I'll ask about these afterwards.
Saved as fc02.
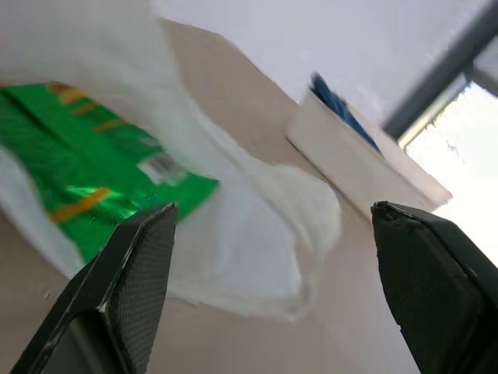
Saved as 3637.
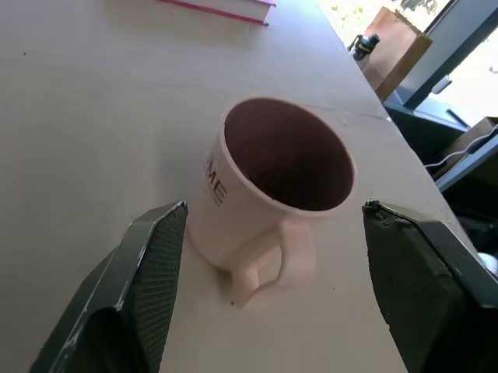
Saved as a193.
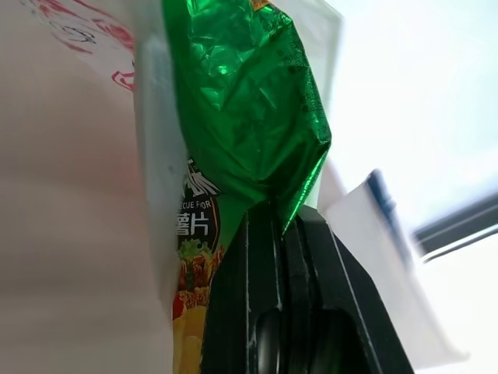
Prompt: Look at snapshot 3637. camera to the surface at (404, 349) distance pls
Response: About 2.9 inches from the camera.

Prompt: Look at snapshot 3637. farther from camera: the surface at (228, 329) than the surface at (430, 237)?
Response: Yes.

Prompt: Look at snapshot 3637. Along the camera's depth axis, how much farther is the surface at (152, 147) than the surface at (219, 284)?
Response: Depth difference is 1.9 inches.

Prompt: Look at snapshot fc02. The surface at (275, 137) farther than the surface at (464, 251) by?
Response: It's 17.1 inches deeper.

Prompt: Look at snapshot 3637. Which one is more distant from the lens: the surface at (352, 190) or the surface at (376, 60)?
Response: The surface at (376, 60), I'd say.

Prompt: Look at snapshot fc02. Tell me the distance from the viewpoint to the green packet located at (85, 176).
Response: I'd estimate 7.9 inches.

